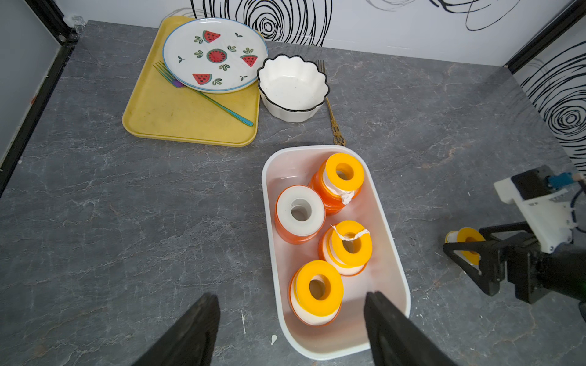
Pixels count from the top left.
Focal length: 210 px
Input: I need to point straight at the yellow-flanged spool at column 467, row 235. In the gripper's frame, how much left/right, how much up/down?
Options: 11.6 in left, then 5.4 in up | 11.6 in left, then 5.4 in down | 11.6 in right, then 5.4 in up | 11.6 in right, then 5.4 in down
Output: 11.6 in right, then 5.4 in down
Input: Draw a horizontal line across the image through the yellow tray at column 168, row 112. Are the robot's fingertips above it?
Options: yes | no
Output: no
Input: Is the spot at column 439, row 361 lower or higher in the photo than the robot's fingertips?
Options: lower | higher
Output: lower
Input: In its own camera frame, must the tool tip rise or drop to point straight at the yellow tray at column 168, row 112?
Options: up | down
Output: up
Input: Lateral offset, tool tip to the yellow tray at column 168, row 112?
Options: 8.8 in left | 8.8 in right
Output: 8.8 in left
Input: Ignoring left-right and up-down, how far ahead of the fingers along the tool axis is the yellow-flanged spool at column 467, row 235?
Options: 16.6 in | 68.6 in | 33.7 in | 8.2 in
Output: 8.2 in
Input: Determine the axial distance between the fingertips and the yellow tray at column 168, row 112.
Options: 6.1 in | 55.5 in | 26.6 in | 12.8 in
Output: 12.8 in
